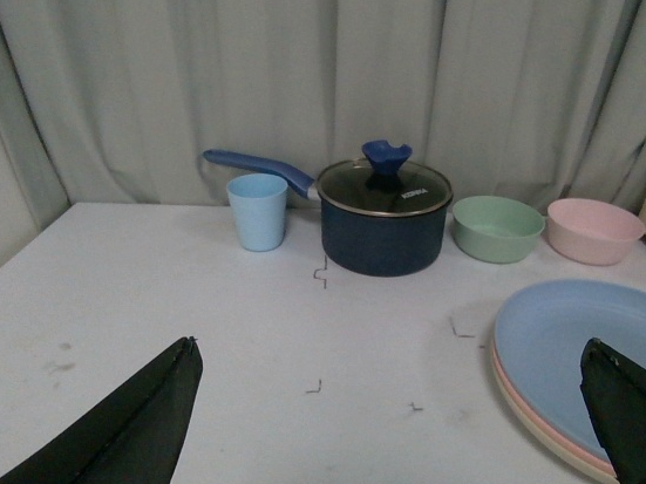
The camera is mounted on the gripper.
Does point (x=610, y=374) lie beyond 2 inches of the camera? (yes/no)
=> yes
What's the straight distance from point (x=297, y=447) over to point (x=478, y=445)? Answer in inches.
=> Just about 5.7 inches.
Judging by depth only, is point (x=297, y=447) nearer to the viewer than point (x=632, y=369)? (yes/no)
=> no
